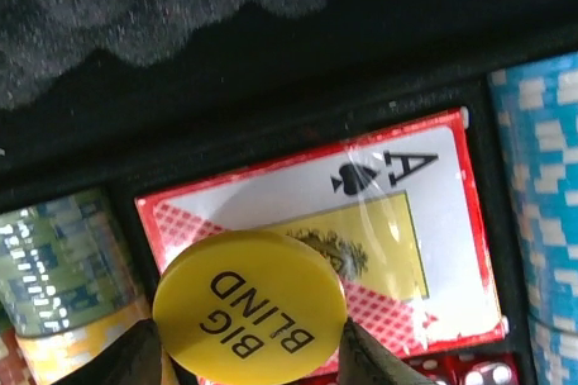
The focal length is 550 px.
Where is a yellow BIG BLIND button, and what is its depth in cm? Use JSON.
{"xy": [251, 303], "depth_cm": 14.0}
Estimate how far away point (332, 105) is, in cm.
12.8
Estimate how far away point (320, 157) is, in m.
0.14
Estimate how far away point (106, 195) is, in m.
0.15
